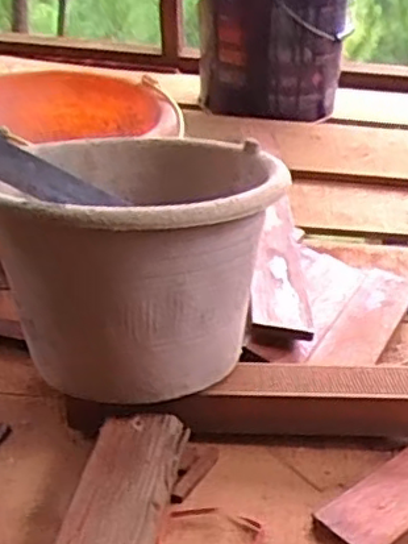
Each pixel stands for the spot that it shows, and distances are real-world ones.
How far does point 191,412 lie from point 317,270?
0.32 m

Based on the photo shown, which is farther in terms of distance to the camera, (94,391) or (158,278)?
(94,391)

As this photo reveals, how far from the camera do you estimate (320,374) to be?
2.333 ft

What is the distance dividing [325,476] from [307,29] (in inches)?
37.77

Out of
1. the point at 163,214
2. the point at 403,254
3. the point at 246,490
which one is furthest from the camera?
the point at 403,254

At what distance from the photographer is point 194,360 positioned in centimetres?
66.2

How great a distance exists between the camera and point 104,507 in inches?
23.07

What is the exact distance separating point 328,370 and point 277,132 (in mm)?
749

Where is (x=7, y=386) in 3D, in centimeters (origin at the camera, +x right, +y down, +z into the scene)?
(-20.2, 12.0, 78.4)

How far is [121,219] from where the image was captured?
0.56 meters

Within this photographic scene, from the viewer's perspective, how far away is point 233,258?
0.64 meters

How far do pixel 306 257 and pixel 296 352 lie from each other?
0.711 ft

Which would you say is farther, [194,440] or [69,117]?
[69,117]

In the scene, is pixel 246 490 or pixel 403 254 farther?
pixel 403 254

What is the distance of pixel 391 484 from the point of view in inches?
25.21

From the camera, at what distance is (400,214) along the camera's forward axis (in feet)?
3.81

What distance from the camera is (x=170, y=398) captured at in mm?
673

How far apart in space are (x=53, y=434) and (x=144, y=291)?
0.686ft

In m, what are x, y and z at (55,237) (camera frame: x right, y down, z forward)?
(-0.105, -0.022, 0.560)

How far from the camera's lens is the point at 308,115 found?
4.938 ft

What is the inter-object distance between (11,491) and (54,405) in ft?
0.41

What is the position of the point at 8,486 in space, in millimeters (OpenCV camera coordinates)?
(-171, 188, 652)

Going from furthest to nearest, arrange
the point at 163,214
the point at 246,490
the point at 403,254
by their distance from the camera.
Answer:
the point at 403,254 → the point at 246,490 → the point at 163,214
